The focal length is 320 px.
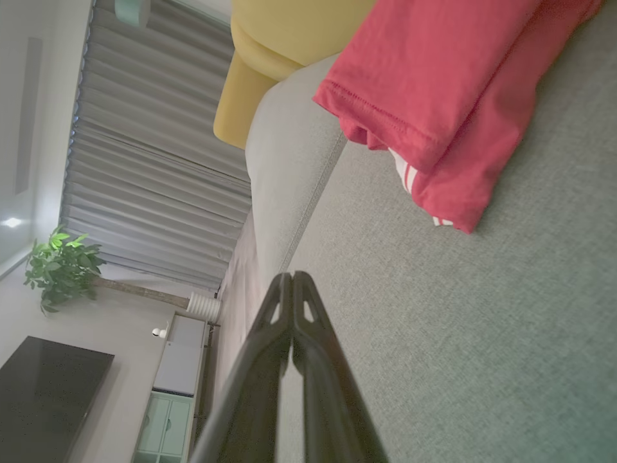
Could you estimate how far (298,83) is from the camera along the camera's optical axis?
102.1 centimetres

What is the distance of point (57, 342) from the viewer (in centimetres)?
247.7

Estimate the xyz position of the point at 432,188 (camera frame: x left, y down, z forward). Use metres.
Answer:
(-0.068, -0.023, 0.182)

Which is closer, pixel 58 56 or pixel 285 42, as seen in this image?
pixel 285 42

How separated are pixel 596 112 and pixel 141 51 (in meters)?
3.88

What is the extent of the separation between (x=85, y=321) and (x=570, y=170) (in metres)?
3.68

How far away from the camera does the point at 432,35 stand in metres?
0.17

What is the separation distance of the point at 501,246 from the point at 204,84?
372.4cm

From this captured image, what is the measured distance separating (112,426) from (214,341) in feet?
3.83

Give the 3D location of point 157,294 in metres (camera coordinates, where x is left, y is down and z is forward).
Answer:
(1.690, 0.708, 3.404)

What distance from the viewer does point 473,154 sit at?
16.4 cm

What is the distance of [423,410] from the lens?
15.6cm

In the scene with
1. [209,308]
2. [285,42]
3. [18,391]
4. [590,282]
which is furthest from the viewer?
[209,308]

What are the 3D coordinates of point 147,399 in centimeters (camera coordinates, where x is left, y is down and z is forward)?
(116.3, 121.0, 211.8)

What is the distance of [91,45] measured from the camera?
9.916ft

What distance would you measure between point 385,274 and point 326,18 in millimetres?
685

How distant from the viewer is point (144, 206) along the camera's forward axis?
368.6cm

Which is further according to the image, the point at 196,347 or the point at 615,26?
the point at 196,347

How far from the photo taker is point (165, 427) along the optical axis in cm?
199.1

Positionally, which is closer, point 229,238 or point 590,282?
point 590,282

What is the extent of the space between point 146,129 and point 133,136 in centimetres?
16.7

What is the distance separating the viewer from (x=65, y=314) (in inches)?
112.77

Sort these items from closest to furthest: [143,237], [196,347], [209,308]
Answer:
[196,347], [209,308], [143,237]
